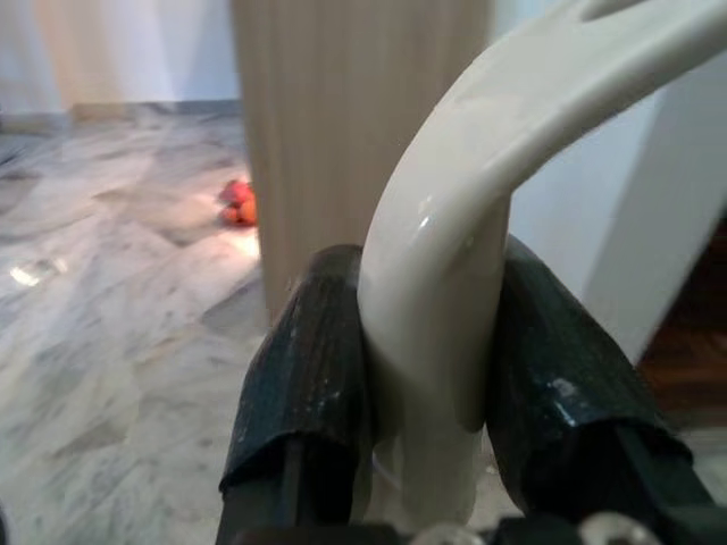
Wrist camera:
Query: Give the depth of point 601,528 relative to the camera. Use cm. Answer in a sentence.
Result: The range from the camera to point 601,528 is 9.0 cm.
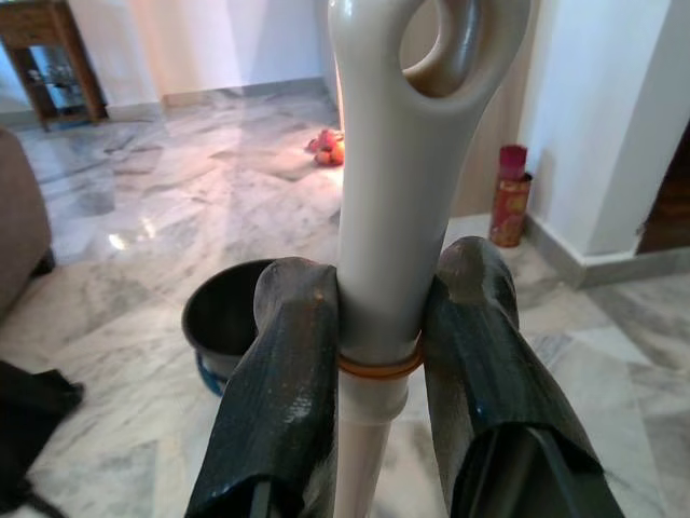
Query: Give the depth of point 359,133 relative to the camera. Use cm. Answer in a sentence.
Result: The range from the camera to point 359,133 is 6.9 cm.
